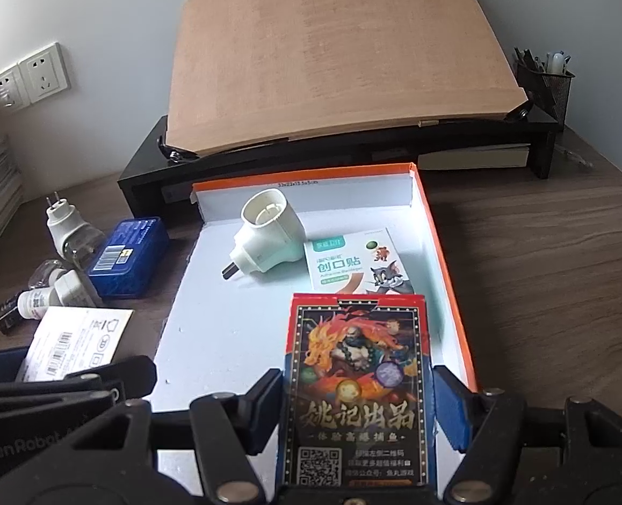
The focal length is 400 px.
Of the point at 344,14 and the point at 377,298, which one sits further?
the point at 344,14

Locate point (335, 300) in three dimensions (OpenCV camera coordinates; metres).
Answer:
(0.009, 0.019, 0.155)

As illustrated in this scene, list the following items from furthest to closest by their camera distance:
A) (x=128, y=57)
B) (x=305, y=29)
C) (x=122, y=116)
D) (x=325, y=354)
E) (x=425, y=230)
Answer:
(x=122, y=116) > (x=128, y=57) > (x=305, y=29) > (x=425, y=230) > (x=325, y=354)

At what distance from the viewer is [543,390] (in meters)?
0.23

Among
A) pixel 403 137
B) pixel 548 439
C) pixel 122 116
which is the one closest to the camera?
pixel 548 439

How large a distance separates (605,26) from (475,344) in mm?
643

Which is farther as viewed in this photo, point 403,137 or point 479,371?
point 403,137

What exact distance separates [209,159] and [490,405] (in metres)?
0.36

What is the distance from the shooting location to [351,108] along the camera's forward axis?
376 millimetres

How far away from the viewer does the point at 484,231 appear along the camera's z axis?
1.196 ft

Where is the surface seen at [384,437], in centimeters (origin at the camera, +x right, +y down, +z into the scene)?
(2.3, 6.0, 11.9)

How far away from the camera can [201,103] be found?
0.41 meters

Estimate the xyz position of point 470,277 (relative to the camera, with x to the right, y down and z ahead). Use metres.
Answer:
(0.135, 0.020, 0.322)

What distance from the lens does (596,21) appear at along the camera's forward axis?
471 mm

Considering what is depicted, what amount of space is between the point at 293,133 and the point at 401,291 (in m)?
0.19

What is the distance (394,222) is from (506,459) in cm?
34.0

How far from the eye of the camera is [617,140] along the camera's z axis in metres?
0.62

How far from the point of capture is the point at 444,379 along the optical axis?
0.12 meters

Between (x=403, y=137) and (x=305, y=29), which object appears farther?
(x=305, y=29)

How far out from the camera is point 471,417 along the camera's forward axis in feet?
0.29

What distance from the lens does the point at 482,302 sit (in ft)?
0.98

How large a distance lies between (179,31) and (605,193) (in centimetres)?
57.5

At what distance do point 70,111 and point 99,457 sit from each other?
2.191 feet
